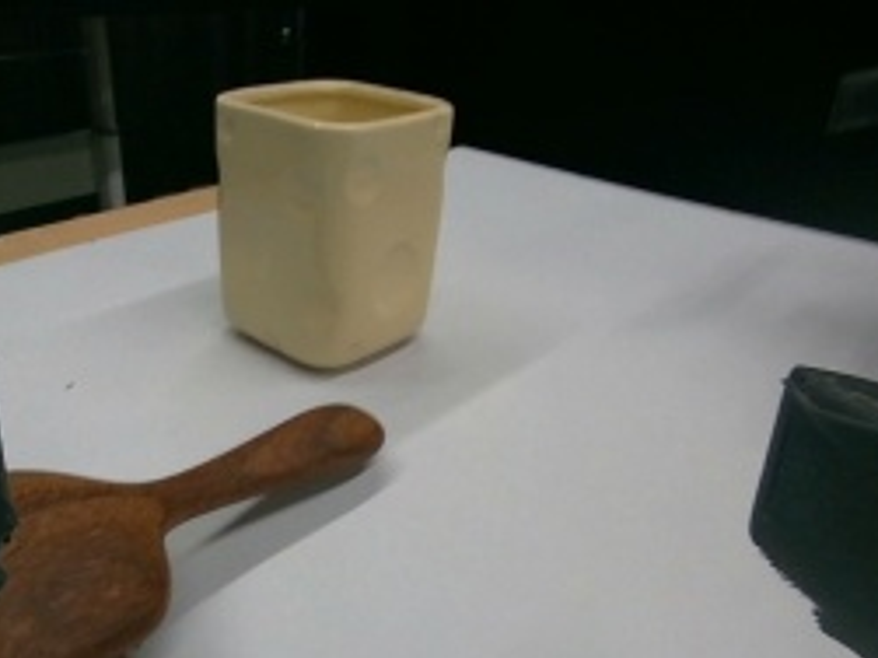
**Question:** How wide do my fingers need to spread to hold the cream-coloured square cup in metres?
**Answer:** 0.099 m

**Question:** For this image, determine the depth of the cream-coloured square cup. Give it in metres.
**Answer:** 0.289 m

